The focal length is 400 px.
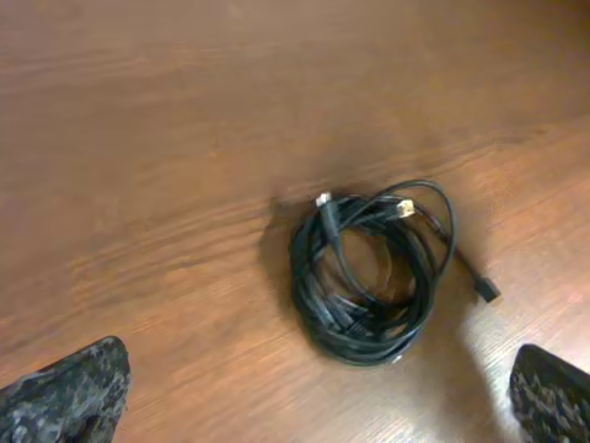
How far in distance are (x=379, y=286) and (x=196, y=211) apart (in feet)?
0.53

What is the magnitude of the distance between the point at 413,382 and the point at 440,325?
0.186 ft

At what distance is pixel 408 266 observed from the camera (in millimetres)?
348

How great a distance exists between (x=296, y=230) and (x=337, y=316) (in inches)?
3.00

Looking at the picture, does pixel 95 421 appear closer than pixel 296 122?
Yes

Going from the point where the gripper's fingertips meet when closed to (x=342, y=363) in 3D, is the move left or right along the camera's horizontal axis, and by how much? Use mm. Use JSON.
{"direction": "right", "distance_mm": 29}

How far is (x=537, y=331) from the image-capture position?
0.37m

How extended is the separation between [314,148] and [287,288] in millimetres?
134

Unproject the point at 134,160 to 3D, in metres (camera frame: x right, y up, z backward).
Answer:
(-0.119, 0.045, -0.308)

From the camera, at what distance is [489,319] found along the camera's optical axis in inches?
14.11

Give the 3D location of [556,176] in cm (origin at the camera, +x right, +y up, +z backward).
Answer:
(32.6, 5.6, -47.0)

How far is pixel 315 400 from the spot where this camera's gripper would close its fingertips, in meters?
0.21

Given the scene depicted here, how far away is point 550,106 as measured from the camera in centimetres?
52.6

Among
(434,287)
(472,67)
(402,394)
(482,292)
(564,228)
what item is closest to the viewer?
(402,394)

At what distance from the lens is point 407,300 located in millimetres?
334

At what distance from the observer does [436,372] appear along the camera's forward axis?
0.32 m

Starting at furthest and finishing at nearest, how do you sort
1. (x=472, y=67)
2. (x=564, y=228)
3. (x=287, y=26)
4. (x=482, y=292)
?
(x=472, y=67) → (x=564, y=228) → (x=287, y=26) → (x=482, y=292)

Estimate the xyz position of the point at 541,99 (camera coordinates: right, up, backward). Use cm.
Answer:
(34.3, 17.0, -52.5)

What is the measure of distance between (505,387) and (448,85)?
336 millimetres

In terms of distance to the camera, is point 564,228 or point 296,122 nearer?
point 296,122

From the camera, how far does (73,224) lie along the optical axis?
27.9 centimetres

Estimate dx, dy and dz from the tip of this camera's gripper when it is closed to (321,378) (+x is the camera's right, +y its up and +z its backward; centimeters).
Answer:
(1.3, -8.1, -19.6)

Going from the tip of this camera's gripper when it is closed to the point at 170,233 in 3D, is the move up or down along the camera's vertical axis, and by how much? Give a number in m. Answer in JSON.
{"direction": "up", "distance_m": 0.026}

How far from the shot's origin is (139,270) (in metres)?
0.28

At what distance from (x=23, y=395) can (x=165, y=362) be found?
0.21 m

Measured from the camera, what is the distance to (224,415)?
0.26 m

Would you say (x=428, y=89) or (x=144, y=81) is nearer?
(x=144, y=81)
